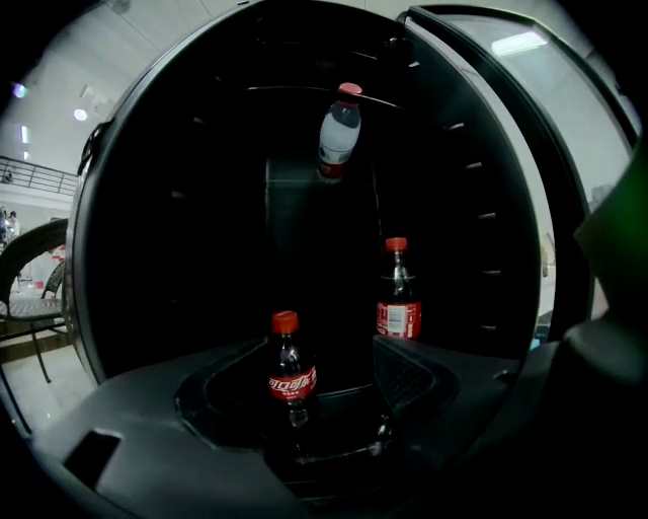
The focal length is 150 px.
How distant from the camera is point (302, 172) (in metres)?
0.360

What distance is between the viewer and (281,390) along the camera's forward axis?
0.438 feet

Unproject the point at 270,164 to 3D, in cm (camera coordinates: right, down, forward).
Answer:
(-13.8, -24.2, 34.6)

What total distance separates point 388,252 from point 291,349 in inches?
6.81

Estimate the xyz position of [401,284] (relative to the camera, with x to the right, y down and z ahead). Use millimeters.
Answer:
(99, 33, 184)

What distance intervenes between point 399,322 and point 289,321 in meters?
0.136

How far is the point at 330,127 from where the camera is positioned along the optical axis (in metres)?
0.203

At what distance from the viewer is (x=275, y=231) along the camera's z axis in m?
0.347

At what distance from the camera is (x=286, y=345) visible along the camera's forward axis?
0.148 meters

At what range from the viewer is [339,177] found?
0.350 metres

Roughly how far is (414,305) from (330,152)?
0.939ft

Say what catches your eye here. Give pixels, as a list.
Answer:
- open fridge (191,214)

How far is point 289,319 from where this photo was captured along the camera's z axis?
15.5 cm

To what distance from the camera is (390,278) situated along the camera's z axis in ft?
0.633
